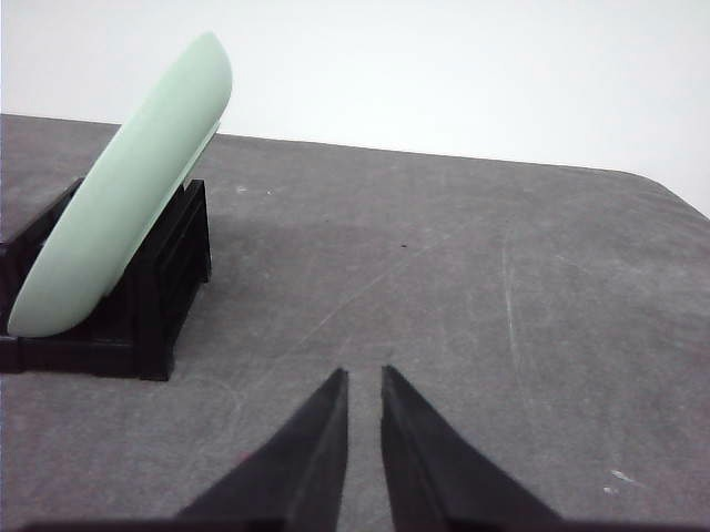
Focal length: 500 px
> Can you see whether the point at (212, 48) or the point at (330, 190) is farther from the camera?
point at (330, 190)
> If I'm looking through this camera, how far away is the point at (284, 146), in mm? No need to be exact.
679
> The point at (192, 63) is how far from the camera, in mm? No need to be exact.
232
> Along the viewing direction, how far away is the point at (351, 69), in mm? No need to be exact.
661
